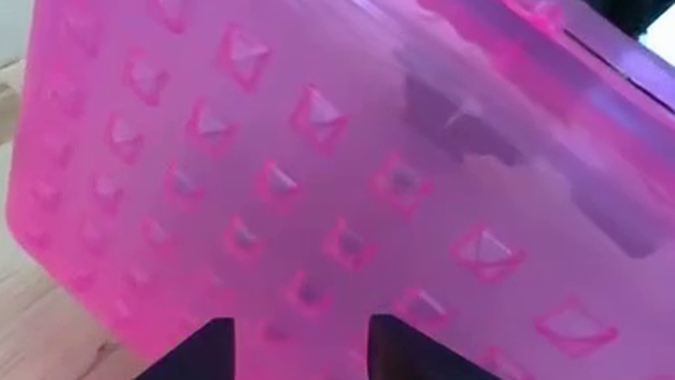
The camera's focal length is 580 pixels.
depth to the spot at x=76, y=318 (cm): 20.0
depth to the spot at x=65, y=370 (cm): 18.6
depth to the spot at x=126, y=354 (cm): 20.1
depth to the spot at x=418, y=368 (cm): 8.3
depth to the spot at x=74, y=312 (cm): 20.1
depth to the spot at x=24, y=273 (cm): 20.1
